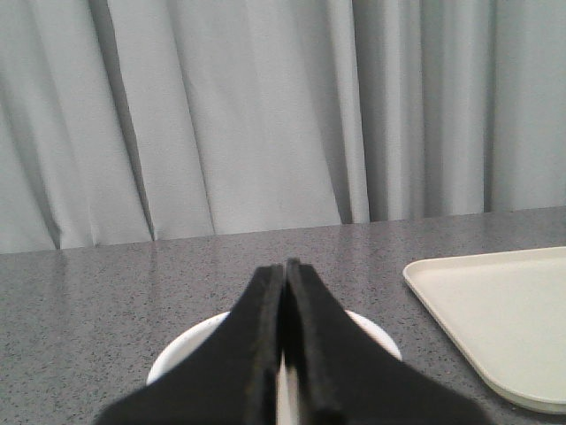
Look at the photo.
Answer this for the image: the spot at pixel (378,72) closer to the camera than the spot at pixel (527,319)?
no

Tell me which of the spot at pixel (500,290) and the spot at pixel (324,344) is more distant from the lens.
The spot at pixel (500,290), I'd say.

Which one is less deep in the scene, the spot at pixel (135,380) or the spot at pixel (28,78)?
The nearer one is the spot at pixel (135,380).

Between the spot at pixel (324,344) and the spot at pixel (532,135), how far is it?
684 mm

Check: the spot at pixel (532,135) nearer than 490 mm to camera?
no

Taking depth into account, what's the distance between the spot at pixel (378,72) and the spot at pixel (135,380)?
505 mm

